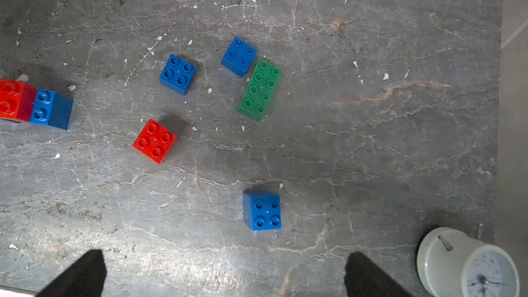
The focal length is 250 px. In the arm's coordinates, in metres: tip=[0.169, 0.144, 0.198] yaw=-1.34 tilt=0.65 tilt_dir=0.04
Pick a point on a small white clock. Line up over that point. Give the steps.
Small white clock: pixel (469, 279)
Going straight down, the gripper lands at: (205, 200)
Error right in the picture ≈ 0.282 m
Error up in the picture ≈ -0.075 m
Picture right, in the arm's axes = (cos(yaw), sin(yaw)) = (cos(-1.34), sin(-1.34)) = (0.229, -0.973)
Picture up, in the arm's axes = (-sin(yaw), cos(yaw)) = (0.973, 0.229)
Move = error right * picture right + error up * picture up = 0.282 * (0.229, -0.973) + (-0.075) * (0.973, 0.229) = (-0.008, -0.292) m
Goal = tip + move = (0.169, 0.144) + (-0.008, -0.292) = (0.161, -0.148) m
Distance to move = sqrt((-0.008)^2 + (-0.292)^2) = 0.292 m
Lined up to begin with (within 0.02 m)? 0.292 >= 0.02, so no
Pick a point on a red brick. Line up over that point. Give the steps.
Red brick: pixel (154, 140)
Going straight down, the gripper lands at: (205, 200)
Error right in the picture ≈ -0.054 m
Error up in the picture ≈ 0.059 m
Picture right, in the arm's axes = (cos(yaw), sin(yaw)) = (cos(-1.34), sin(-1.34)) = (0.229, -0.973)
Picture up, in the arm's axes = (-sin(yaw), cos(yaw)) = (0.973, 0.229)
Move = error right * picture right + error up * picture up = -0.054 * (0.229, -0.973) + 0.059 * (0.973, 0.229) = (0.045, 0.066) m
Goal = tip + move = (0.169, 0.144) + (0.045, 0.066) = (0.214, 0.210) m
Distance to move = sqrt(0.045^2 + 0.066^2) = 0.080 m
Lined up to begin with (within 0.02 m)? 0.080 >= 0.02, so no
